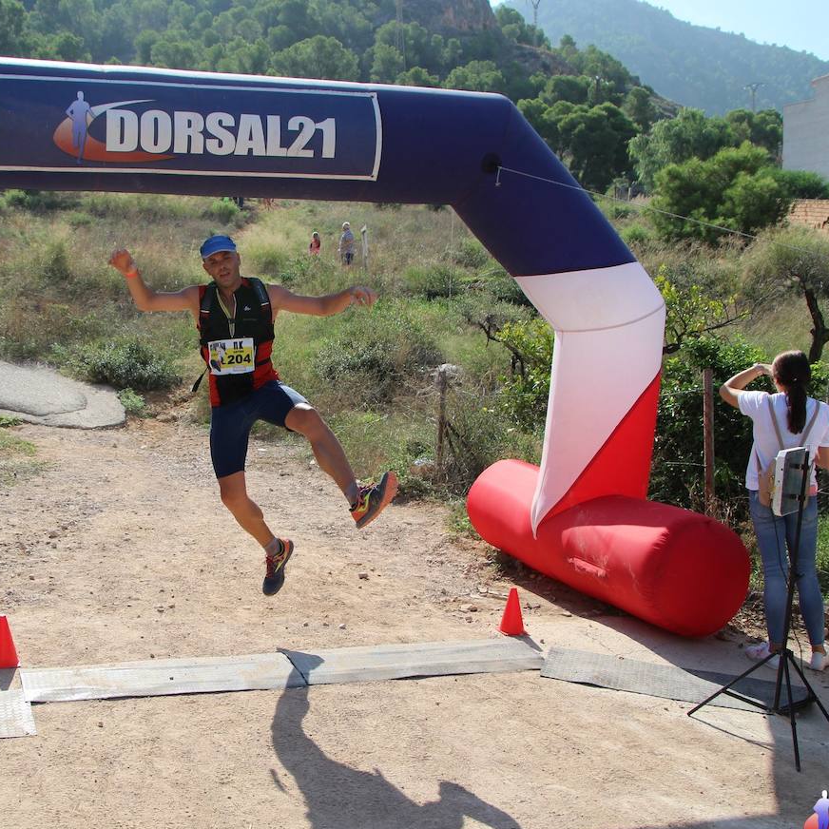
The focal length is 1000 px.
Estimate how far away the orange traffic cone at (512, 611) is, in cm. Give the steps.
Edge pixels: (510, 587), (519, 637)
Real size ≈ 32.1 cm
Size in the image = √((519 − 510)² + (637 − 587)²) = 51 px
Depth = focal length × real size / size in the image = 1000 × 32.1 / 51 = 629.4 cm
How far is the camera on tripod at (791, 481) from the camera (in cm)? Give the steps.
Edge pixels: (794, 447), (789, 515)
Real size ≈ 33.5 cm
Size in the image = √((794 − 789)² + (515 − 447)²) = 68 px
Depth = focal length × real size / size in the image = 1000 × 33.5 / 68 = 492.6 cm
